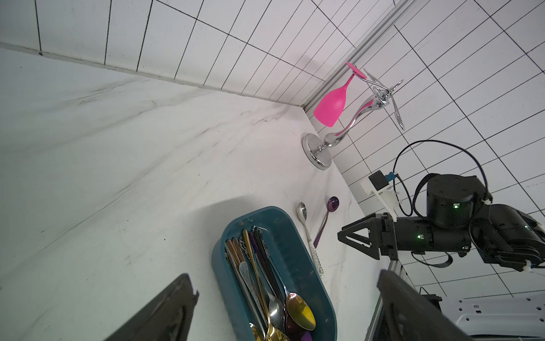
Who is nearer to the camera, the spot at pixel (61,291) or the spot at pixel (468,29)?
spot at pixel (61,291)
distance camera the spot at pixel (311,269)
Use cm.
36.4
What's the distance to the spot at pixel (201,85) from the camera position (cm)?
50.1
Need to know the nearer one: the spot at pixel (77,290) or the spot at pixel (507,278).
spot at pixel (77,290)
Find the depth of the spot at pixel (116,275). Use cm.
23.5
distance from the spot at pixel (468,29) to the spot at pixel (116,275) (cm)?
95.2
